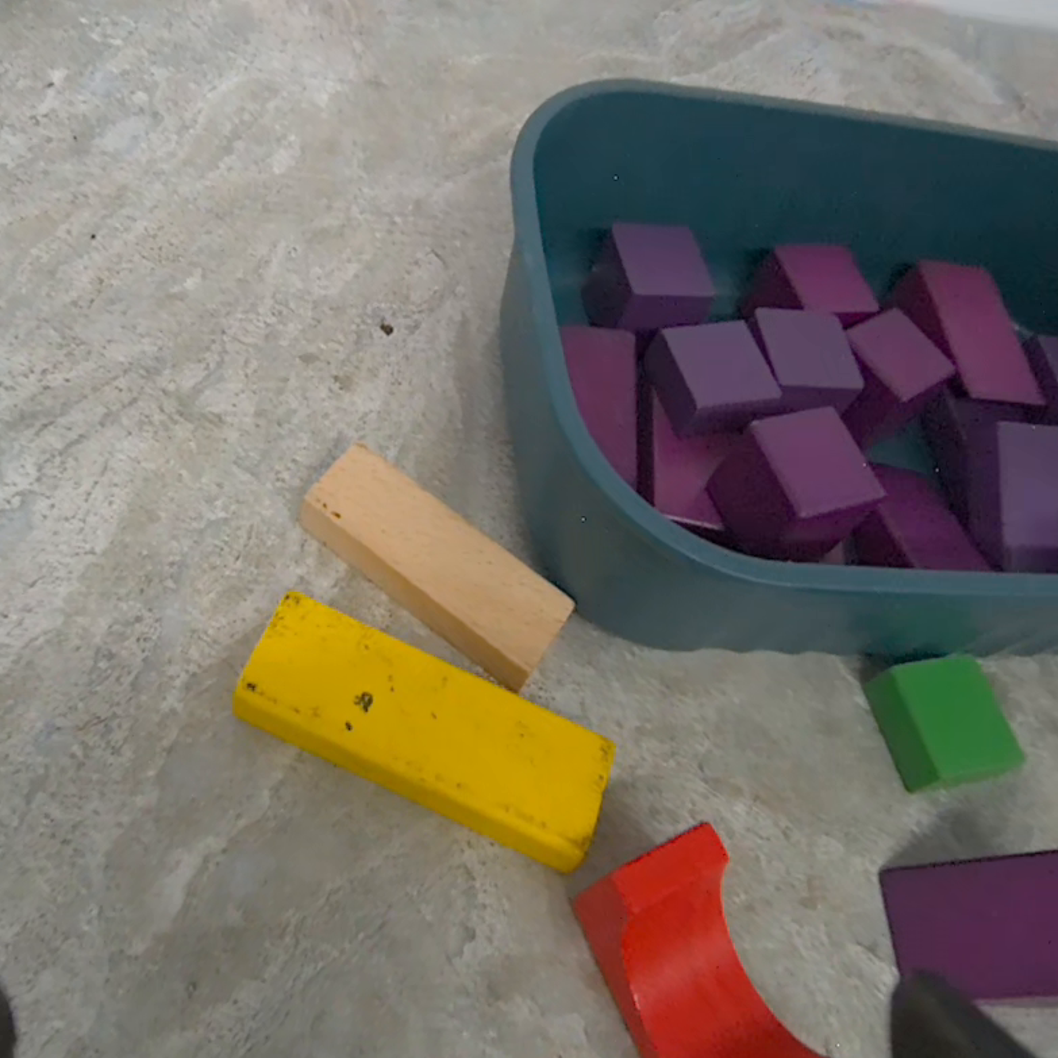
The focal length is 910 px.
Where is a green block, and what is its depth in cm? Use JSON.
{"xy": [943, 719], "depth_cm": 24.6}
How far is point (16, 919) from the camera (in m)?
0.193
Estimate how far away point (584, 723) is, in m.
0.240
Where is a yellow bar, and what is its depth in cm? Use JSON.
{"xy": [420, 726], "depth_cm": 21.5}
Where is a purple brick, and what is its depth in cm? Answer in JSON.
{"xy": [1028, 922], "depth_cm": 21.0}
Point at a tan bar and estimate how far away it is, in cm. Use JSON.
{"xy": [434, 568], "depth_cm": 23.7}
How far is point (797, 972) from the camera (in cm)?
21.9
